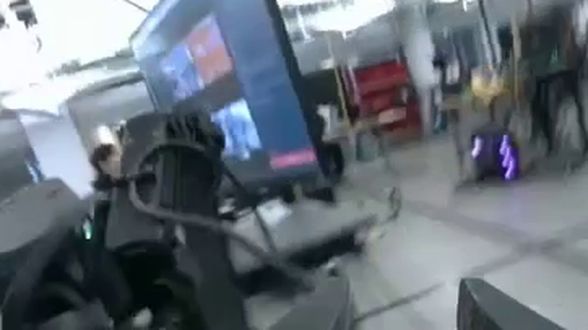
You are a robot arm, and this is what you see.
- Is it the case that the spot at pixel column 317, row 325 is closer to the camera than the spot at pixel column 444, row 260? Return a boolean.
= true
- Is it the case that the spot at pixel column 239, row 127 is closer to the camera than the spot at pixel column 566, row 252? Return a boolean.
= true
- Is it the case that the spot at pixel column 408, row 138 is closer to the camera than the spot at pixel column 522, row 295? Return a boolean.
= false
- Find the distance between the spot at pixel column 497, row 59 and the camera. Measure in feet. No need to be exact.
= 17
- Tell me the distance between the spot at pixel column 566, row 252 and the spot at pixel column 317, row 325. Measure in feet. No need to be exact.
= 11
